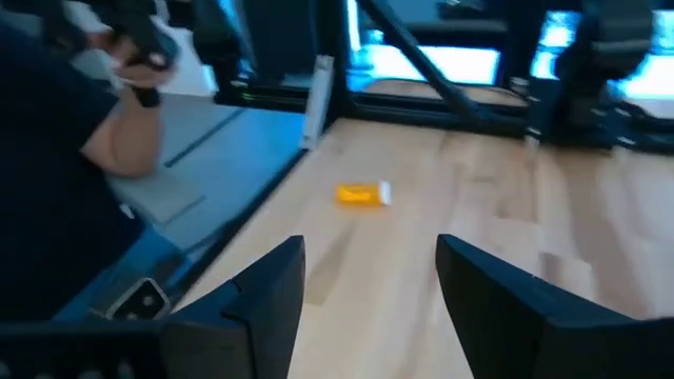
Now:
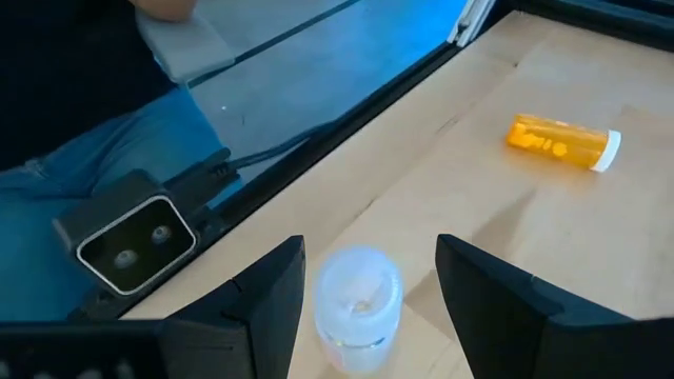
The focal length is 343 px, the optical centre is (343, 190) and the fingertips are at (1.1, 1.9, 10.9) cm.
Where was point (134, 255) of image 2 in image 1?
[134, 314]
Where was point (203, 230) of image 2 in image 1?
[170, 296]
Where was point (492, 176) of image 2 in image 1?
[332, 221]
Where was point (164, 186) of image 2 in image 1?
[147, 272]
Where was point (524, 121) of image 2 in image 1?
[343, 186]
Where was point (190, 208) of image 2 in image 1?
[162, 284]
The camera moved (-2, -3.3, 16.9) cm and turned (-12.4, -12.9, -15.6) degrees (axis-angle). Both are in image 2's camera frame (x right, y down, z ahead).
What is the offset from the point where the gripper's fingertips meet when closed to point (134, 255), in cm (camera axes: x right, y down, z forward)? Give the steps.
In image 1: (134, 314)
Lens distortion: small
With the camera's turn undone = (134, 314) rotated by (12.4, 12.9, 15.6) degrees = (221, 185)
Parallax in x = 221 - 134 = 87 px
Pixels from centre = 221 - 343 = -122 px
Depth = (focal length * move right - pixels from centre * move ahead) / parallax = (343 * (-2) - (-122) * 16.9) / 87 = (-686 - (-2061.8)) / 87 = 1375.8 / 87 = 15.8 cm
Right of the camera = (x - centre x) * depth / focal length = (134 - 343) * 15.8 / 343 = -9.6 cm
Down from the camera = (y - centre y) * depth / focal length = (255 - 190) * 15.8 / 343 = 3.0 cm
Offset = (right, down, depth) - fingertips = (-9.6, 3.0, 15.8) - (1.1, 1.9, 10.9) = (-10.7, 1.1, 4.9) cm
Between the fingers? no
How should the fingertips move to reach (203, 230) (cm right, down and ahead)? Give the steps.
In image 1: (170, 296)
Lens distortion: small
With the camera's turn undone = (170, 296) rotated by (12.4, 12.9, 15.6) degrees = (251, 179)
Parallax in y = 179 - 230 = -51 px
Pixels from centre = 179 - 190 = -11 px
Depth = (focal length * move down - pixels from centre * move ahead) / parallax = (343 * (-3.3) - (-11) * 16.9) / (-51) = (-1131.9 - (-185.9)) / (-51) = -946 / (-51) = 18.5 cm
Right of the camera = (x - centre x) * depth / focal length = (203 - 343) * 18.5 / 343 = -7.6 cm
Down from the camera = (y - centre y) * depth / focal length = (230 - 190) * 18.5 / 343 = 2.2 cm
Offset = (right, down, depth) - fingertips = (-7.6, 2.2, 18.5) - (1.1, 1.9, 10.9) = (-8.7, 0.3, 7.6) cm
Between the fingers? no
